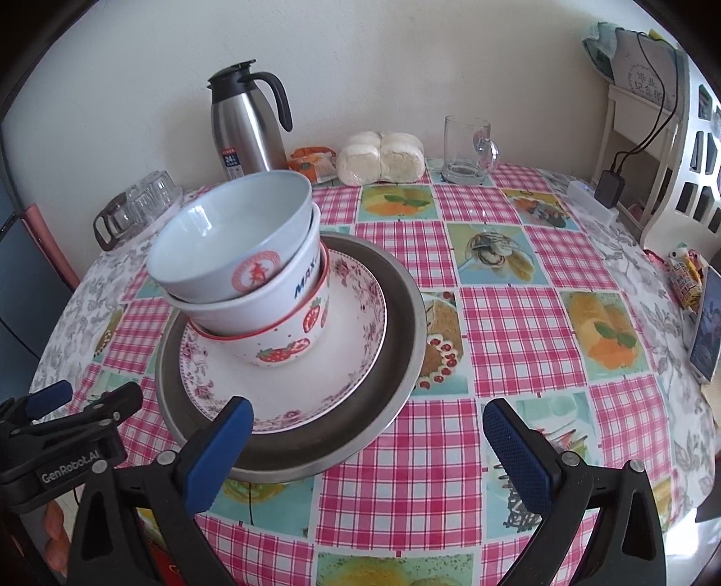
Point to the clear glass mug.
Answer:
[466, 149]

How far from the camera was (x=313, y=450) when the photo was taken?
148 millimetres

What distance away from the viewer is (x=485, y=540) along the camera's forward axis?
141 mm

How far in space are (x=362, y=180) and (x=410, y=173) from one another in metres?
0.083

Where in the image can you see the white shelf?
[653, 149]

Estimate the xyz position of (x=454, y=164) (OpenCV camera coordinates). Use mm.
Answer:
(154, -267, 411)

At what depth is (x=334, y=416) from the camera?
0.530 feet

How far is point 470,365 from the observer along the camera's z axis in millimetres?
232

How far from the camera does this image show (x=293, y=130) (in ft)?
1.638

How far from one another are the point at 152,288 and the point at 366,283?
0.368m

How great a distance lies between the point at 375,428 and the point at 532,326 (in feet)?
0.652

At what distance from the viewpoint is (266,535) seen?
156 millimetres

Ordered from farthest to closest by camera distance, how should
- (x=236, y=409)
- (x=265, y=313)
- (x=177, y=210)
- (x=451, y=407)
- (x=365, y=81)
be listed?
(x=177, y=210), (x=365, y=81), (x=451, y=407), (x=265, y=313), (x=236, y=409)

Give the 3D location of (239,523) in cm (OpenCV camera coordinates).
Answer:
(-10.3, 16.7, 16.1)

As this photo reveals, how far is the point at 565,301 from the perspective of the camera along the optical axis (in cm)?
25.8

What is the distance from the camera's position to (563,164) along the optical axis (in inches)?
18.57

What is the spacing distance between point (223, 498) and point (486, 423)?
0.214 m

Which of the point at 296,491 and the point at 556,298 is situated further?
the point at 556,298

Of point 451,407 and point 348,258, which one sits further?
point 348,258
